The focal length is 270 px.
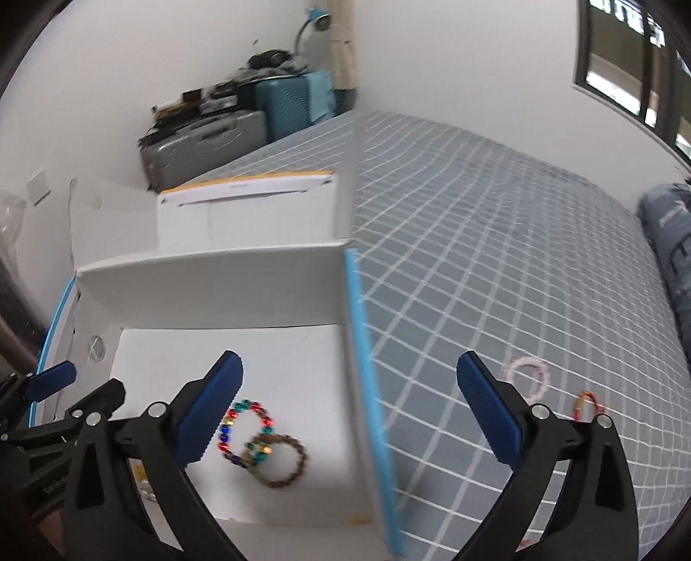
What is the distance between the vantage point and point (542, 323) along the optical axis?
0.325 metres

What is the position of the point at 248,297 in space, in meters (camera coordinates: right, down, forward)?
(-0.104, 0.016, 0.252)

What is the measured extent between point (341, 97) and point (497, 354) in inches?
50.26

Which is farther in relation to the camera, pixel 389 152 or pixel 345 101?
pixel 345 101

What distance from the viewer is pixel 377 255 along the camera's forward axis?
16.22 inches

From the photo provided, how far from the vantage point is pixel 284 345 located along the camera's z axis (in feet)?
0.927

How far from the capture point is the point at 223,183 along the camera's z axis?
0.398 meters

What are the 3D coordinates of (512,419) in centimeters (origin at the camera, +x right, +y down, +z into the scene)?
(4.9, 4.2, 6.2)

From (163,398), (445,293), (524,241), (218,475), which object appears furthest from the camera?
(524,241)

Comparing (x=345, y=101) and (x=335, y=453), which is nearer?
(x=335, y=453)

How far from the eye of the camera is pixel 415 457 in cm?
20.5

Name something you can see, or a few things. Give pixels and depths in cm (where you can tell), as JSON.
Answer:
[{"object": "brown bead bracelet", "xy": [281, 462]}, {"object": "checked bedcover", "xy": [496, 268], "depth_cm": 41.2}, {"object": "multicoloured bracelet", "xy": [245, 431]}, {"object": "pink bracelet", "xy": [526, 378]}]

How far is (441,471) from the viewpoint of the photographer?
0.192m

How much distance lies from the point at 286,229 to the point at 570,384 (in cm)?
49.3

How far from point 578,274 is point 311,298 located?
56.1 cm

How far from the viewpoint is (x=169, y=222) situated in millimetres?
392

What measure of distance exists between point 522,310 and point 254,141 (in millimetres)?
954

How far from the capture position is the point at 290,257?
0.219 meters
